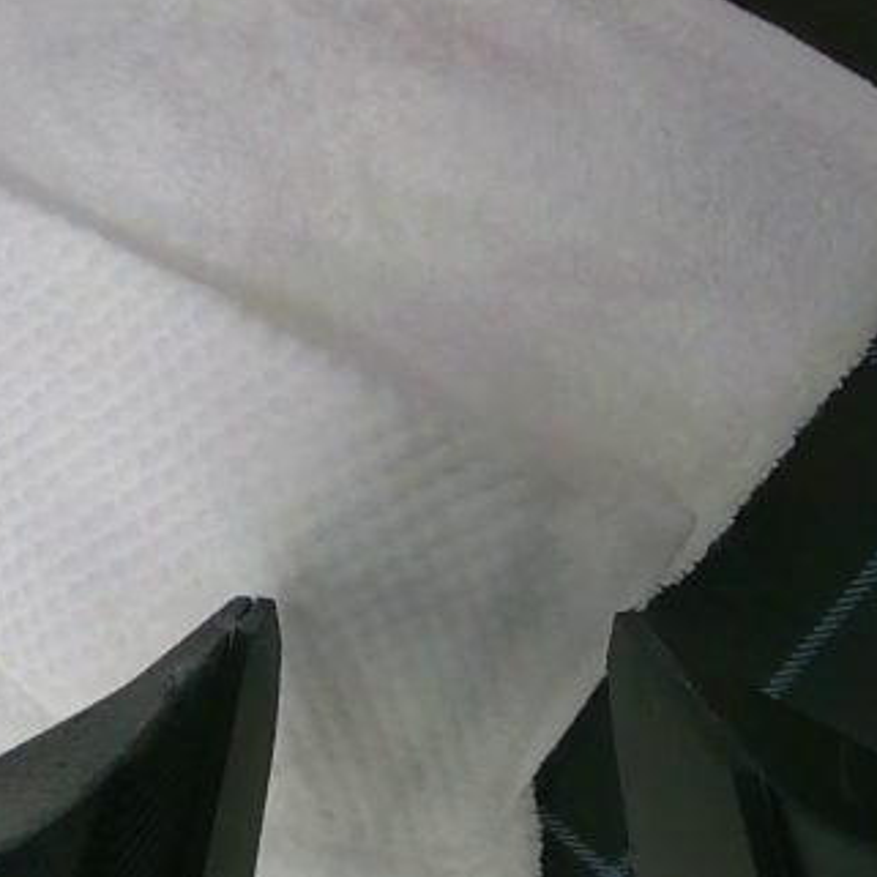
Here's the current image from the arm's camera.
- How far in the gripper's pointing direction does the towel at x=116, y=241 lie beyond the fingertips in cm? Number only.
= 6.2
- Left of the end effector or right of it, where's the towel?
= left
